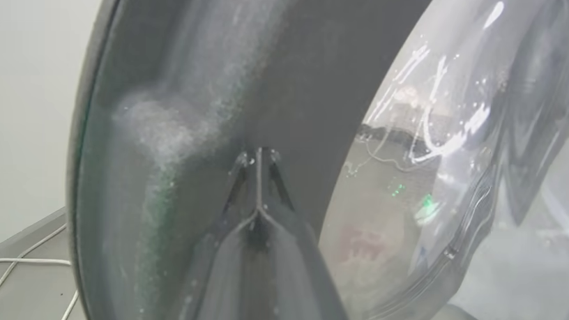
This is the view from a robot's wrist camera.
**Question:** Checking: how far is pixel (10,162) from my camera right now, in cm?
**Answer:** 69.8 centimeters

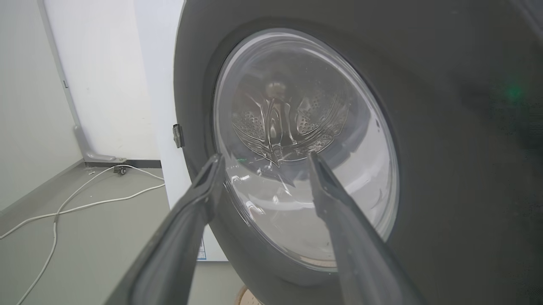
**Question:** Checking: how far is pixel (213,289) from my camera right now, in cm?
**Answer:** 57.5 centimeters

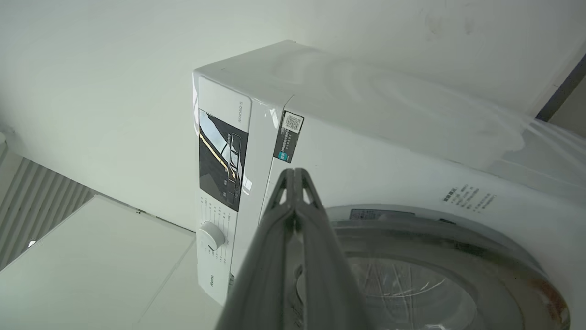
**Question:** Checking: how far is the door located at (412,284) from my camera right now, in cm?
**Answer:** 43.1 centimeters

